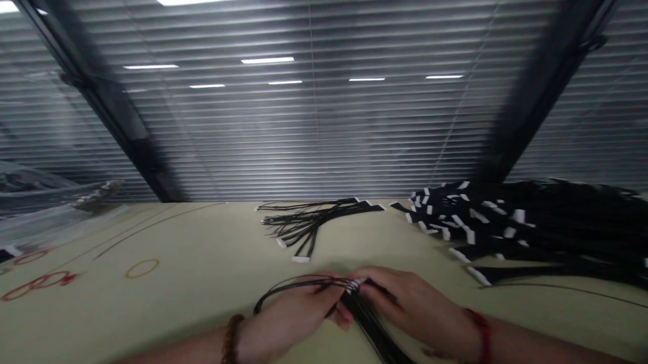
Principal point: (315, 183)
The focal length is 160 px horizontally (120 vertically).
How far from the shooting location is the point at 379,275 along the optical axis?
0.192m

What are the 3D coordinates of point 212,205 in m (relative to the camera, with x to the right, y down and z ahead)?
(-0.333, 0.094, 0.520)

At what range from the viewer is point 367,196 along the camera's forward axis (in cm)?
52.8

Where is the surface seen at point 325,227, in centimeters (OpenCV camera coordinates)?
(2.3, 13.9, 38.2)

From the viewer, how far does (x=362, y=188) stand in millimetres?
559

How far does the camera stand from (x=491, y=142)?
46.7 cm

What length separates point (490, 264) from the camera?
0.871 feet

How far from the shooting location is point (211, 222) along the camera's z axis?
0.415m

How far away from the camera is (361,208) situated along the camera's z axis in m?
0.459

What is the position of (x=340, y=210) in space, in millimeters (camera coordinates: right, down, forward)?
(72, 101, 458)

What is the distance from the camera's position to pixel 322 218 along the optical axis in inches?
16.67

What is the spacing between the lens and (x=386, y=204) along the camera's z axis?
1.582ft
